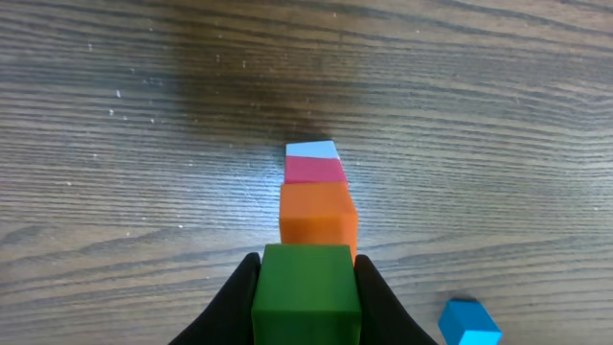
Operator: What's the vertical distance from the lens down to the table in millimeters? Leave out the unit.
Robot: 166
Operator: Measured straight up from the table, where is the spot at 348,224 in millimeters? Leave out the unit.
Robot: 73
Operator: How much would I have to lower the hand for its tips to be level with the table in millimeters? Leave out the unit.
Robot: 86
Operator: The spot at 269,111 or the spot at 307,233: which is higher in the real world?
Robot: spot at 307,233
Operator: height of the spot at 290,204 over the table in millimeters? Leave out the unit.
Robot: 63
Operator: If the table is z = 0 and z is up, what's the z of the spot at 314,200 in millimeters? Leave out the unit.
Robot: 61
